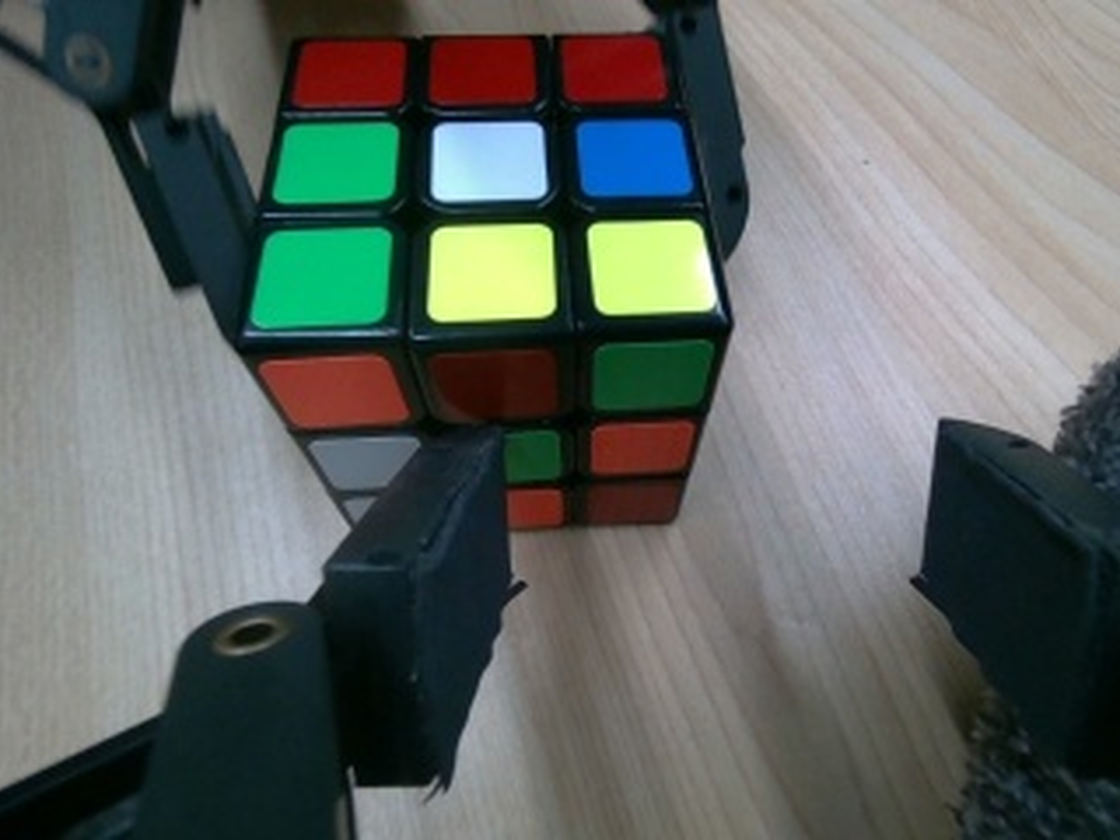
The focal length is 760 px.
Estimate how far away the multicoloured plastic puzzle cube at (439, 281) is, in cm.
7.9
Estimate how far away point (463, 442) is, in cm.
8.6
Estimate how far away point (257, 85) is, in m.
0.185
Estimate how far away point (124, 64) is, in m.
0.100
